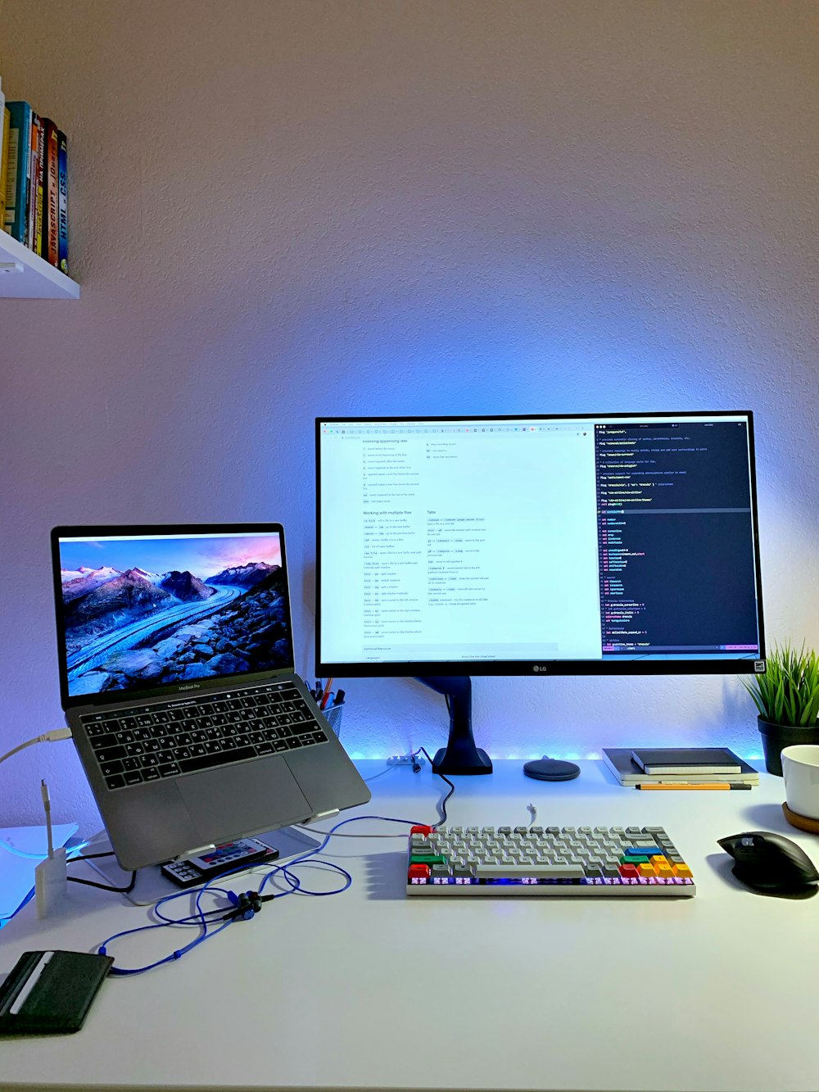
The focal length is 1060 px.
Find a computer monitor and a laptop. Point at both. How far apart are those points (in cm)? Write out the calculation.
Computer monitor: pixel (536, 551), depth ≈ 146.6 cm
Laptop: pixel (189, 687), depth ≈ 130.2 cm
Offset across the image ≈ 47.6 cm
Depth offset = 146.6 − 130.2 = 16.4 cm
Total distance = √(offset across the image² + depth offset²) = √(47.6² + 16.4²) = 50.3 cm
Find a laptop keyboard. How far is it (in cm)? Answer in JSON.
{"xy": [201, 733], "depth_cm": 125.8}
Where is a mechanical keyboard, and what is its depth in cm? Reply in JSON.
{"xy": [546, 861], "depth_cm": 111.7}
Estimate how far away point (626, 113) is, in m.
1.582
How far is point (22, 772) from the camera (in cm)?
156.9
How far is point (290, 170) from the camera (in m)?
1.587
